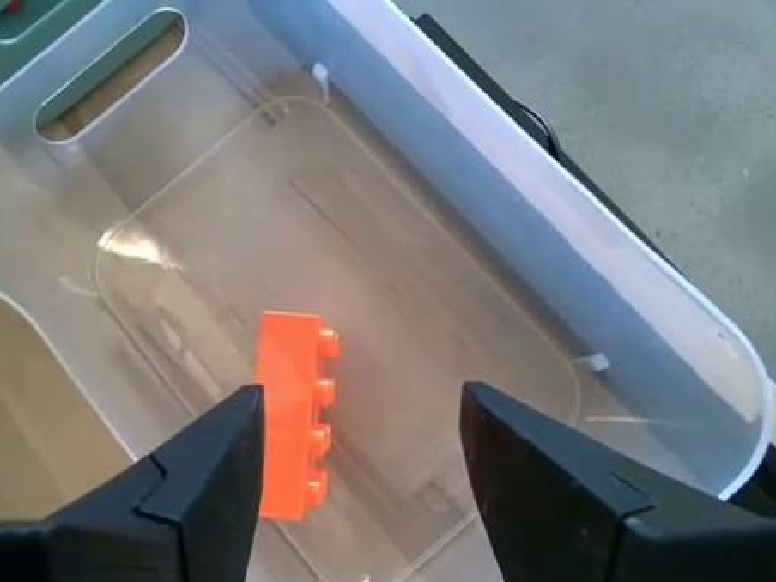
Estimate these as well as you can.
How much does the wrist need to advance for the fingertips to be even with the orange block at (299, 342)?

0.069 meters

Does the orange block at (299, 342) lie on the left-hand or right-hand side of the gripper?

Left

